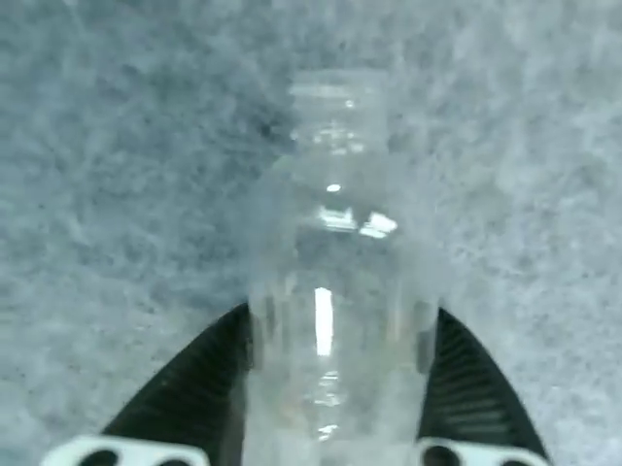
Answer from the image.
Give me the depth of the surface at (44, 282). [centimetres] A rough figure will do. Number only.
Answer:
12
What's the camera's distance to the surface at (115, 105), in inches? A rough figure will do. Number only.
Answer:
4
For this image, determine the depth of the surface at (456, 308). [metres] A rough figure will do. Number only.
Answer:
0.12
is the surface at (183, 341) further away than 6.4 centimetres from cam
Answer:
Yes.
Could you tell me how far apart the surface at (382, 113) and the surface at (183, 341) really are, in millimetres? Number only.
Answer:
81
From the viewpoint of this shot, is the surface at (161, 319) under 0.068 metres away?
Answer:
No.
